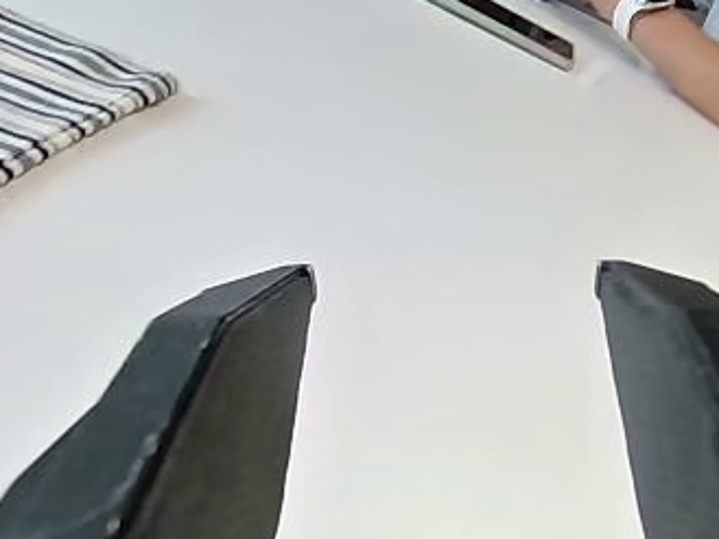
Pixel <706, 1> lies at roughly 86.5 centimeters from the camera.
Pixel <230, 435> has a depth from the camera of 7.4 centimeters.
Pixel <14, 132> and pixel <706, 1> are 92.5 centimeters apart.
